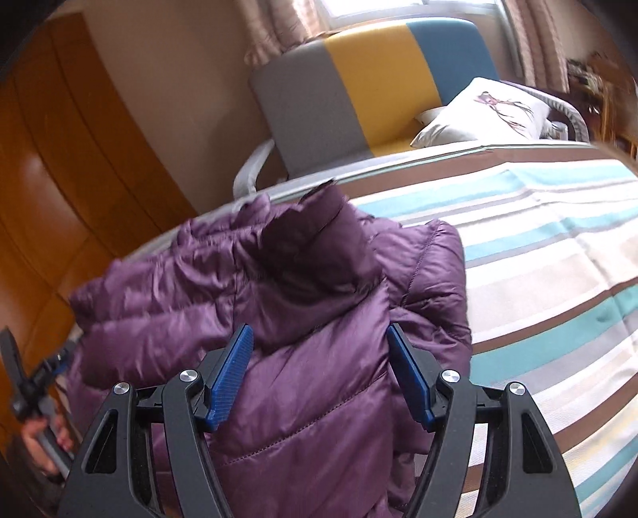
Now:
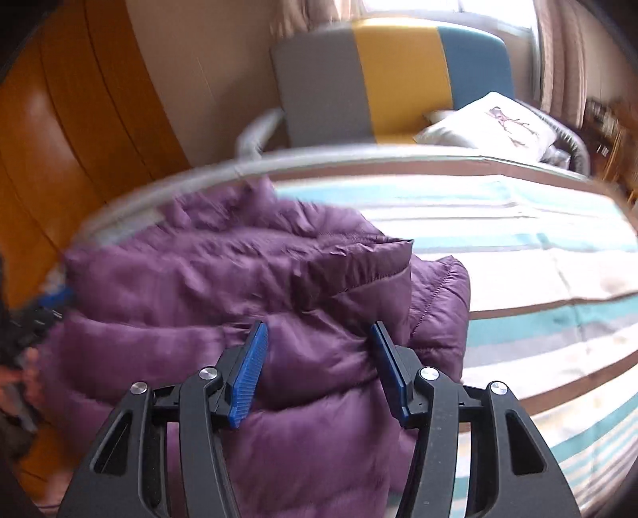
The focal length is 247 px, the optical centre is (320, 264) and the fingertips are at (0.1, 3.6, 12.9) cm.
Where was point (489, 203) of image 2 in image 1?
[503, 197]
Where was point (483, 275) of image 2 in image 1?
[515, 285]
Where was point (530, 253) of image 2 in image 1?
[559, 245]
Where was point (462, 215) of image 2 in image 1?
[477, 218]
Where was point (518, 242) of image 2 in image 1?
[544, 236]
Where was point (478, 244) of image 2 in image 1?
[501, 249]
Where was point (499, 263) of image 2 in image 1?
[528, 265]
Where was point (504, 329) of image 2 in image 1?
[548, 346]
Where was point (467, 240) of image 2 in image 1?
[488, 247]
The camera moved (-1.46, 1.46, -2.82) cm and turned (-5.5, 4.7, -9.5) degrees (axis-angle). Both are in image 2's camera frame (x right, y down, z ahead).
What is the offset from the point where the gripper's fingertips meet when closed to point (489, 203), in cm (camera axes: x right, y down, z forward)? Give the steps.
Same point in image 1: (503, 197)
Lens distortion: too large to triangulate
Depth by eye ≈ 24.4 cm
Right of the camera ≈ 20.8 cm
Down from the camera ≈ -7.5 cm
Offset = (right, down, depth) − fingertips = (20.8, -7.5, 24.4) − (0.1, 3.6, 12.9) = (20.7, -11.1, 11.5) cm
If I closed now, would that point be between the fingertips? no
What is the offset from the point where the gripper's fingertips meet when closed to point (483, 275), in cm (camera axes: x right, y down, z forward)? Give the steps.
Same point in image 1: (515, 285)
Lens distortion: too large to triangulate
Depth by eye ≈ 18.8 cm
Right of the camera ≈ 14.9 cm
Down from the camera ≈ 1.0 cm
Offset = (right, down, depth) − fingertips = (14.9, 1.0, 18.8) − (0.1, 3.6, 12.9) = (14.8, -2.6, 5.9) cm
If I closed now, would that point be between the fingertips? no
